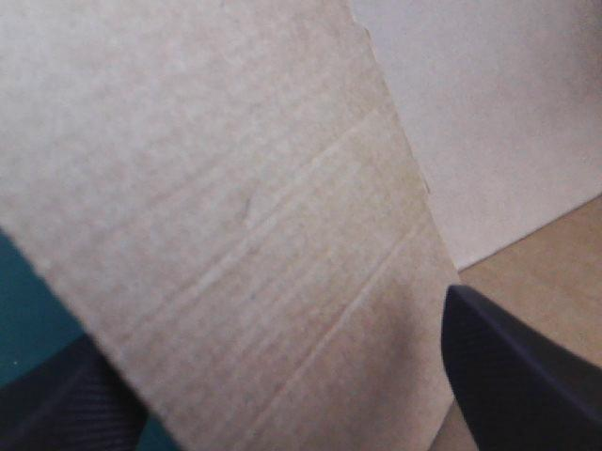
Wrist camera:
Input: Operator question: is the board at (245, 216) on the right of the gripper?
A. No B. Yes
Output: A
